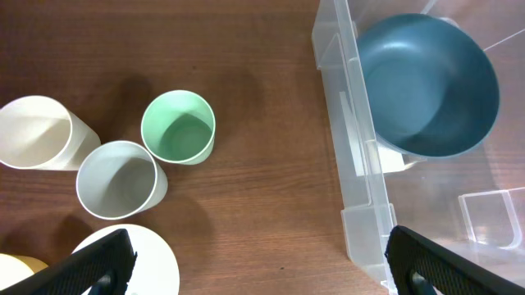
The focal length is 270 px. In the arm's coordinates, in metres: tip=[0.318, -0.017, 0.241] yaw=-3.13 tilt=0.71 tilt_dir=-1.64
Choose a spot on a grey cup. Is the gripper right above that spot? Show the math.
Grey cup: at (119, 179)
Where the gripper would land: (248, 223)
Error right in the picture ~ -0.159 m
Error up in the picture ~ 0.052 m
Picture right, in the arm's axes = (cos(yaw), sin(yaw)) = (cos(-3.13), sin(-3.13)) = (-1.000, -0.012)
Picture up, in the arm's axes = (-sin(yaw), cos(yaw)) = (0.012, -1.000)
Move = error right * picture right + error up * picture up = -0.159 * (-1.000, -0.012) + 0.052 * (0.012, -1.000) = (0.160, -0.050) m
New position = tip + move = (0.318, -0.017) + (0.160, -0.050) = (0.478, -0.067) m
Length of the move = sqrt(0.160**2 + (-0.050)**2) = 0.168 m
Lined up (within 0.02 m)? 0.168 >= 0.02, so no
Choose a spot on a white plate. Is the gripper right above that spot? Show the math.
White plate: at (156, 262)
Where the gripper would land: (248, 223)
Error right in the picture ~ -0.104 m
Error up in the picture ~ -0.043 m
Picture right, in the arm's axes = (cos(yaw), sin(yaw)) = (cos(-3.13), sin(-3.13)) = (-1.000, -0.012)
Picture up, in the arm's axes = (-sin(yaw), cos(yaw)) = (0.012, -1.000)
Move = error right * picture right + error up * picture up = -0.104 * (-1.000, -0.012) + (-0.043) * (0.012, -1.000) = (0.103, 0.044) m
New position = tip + move = (0.318, -0.017) + (0.103, 0.044) = (0.421, 0.027) m
Length of the move = sqrt(0.103**2 + 0.044**2) = 0.112 m
Lined up (within 0.02 m)? 0.112 >= 0.02, so no
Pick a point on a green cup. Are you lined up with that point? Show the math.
Green cup: at (178, 127)
Where the gripper would land: (248, 223)
Error right in the picture ~ -0.095 m
Error up in the picture ~ 0.122 m
Picture right, in the arm's axes = (cos(yaw), sin(yaw)) = (cos(-3.13), sin(-3.13)) = (-1.000, -0.012)
Picture up, in the arm's axes = (-sin(yaw), cos(yaw)) = (0.012, -1.000)
Move = error right * picture right + error up * picture up = -0.095 * (-1.000, -0.012) + 0.122 * (0.012, -1.000) = (0.096, -0.121) m
New position = tip + move = (0.318, -0.017) + (0.096, -0.121) = (0.414, -0.138) m
Length of the move = sqrt(0.096**2 + (-0.121)**2) = 0.154 m
Lined up (within 0.02 m)? 0.154 >= 0.02, so no
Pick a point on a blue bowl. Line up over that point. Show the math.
Blue bowl: at (426, 82)
Where the gripper would land: (248, 223)
Error right in the picture ~ 0.263 m
Error up in the picture ~ 0.206 m
Picture right, in the arm's axes = (cos(yaw), sin(yaw)) = (cos(-3.13), sin(-3.13)) = (-1.000, -0.012)
Picture up, in the arm's axes = (-sin(yaw), cos(yaw)) = (0.012, -1.000)
Move = error right * picture right + error up * picture up = 0.263 * (-1.000, -0.012) + 0.206 * (0.012, -1.000) = (-0.261, -0.209) m
New position = tip + move = (0.318, -0.017) + (-0.261, -0.209) = (0.057, -0.226) m
Length of the move = sqrt((-0.261)**2 + (-0.209)**2) = 0.334 m
Lined up already (within 0.02 m)? 0.334 >= 0.02, so no
